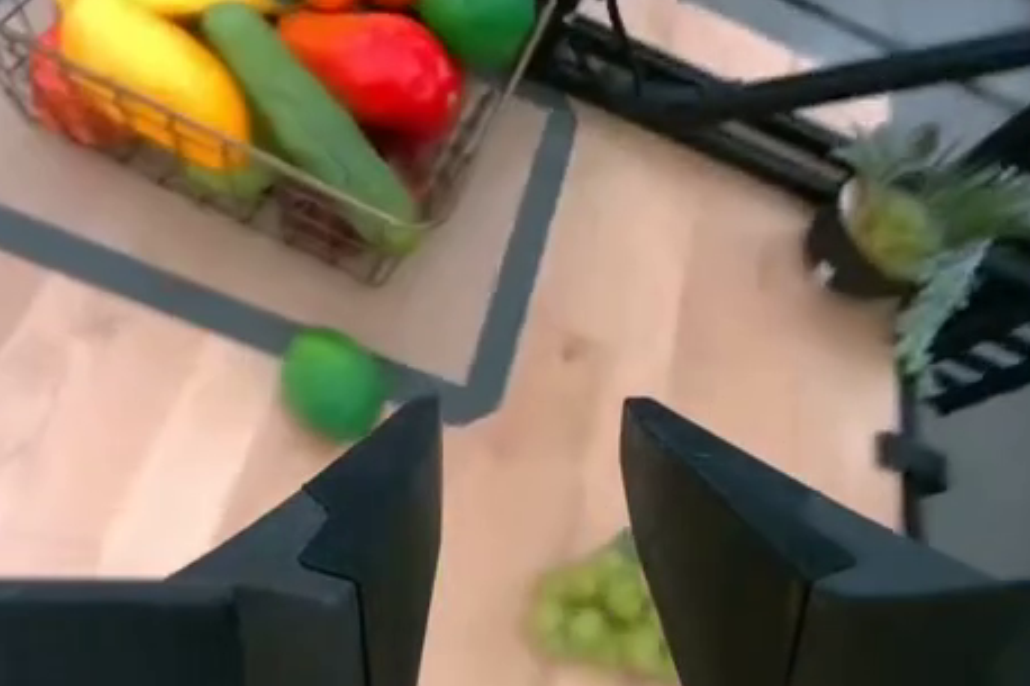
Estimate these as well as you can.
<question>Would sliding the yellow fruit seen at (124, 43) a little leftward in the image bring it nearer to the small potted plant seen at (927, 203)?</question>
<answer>no</answer>
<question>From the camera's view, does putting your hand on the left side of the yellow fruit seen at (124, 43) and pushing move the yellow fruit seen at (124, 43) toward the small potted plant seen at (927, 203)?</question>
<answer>yes</answer>
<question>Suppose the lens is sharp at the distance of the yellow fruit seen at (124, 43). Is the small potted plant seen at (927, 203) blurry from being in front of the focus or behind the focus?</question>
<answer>behind the focus</answer>
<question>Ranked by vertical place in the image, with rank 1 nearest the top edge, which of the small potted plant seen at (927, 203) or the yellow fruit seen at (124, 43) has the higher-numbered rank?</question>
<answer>the small potted plant</answer>
